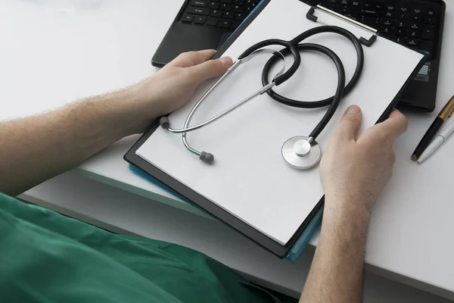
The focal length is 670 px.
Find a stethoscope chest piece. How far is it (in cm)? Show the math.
Location: (301, 152)
Edges: (282, 148), (321, 157)
Size in pixels = sqrt((321 - 282)**2 + (157 - 148)**2) = 40 px
True size ~ 5.1 cm
Distance from the camera = focal length * true size / size in pixels = 670 * 5.1 / 40 = 85.4 cm
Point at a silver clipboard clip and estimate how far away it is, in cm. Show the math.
Location: (346, 20)
Edges: (309, 9), (376, 37)
Size in pixels = sqrt((376 - 309)**2 + (37 - 9)**2) = 73 px
True size ~ 10.1 cm
Distance from the camera = focal length * true size / size in pixels = 670 * 10.1 / 73 = 92.7 cm
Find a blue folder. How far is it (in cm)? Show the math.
Location: (294, 248)
Edges: (129, 168), (309, 239)
Size in pixels = sqrt((309 - 129)**2 + (239 - 168)**2) = 193 px
True size ~ 23.9 cm
Distance from the camera = focal length * true size / size in pixels = 670 * 23.9 / 193 = 83.0 cm
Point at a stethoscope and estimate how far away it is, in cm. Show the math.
Location: (297, 144)
Edges: (187, 147), (362, 51)
Size in pixels = sqrt((362 - 187)**2 + (147 - 51)**2) = 200 px
True size ~ 26.3 cm
Distance from the camera = focal length * true size / size in pixels = 670 * 26.3 / 200 = 88.1 cm
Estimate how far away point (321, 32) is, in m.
0.96
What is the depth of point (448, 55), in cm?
99.1
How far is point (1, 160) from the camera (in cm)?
89.3
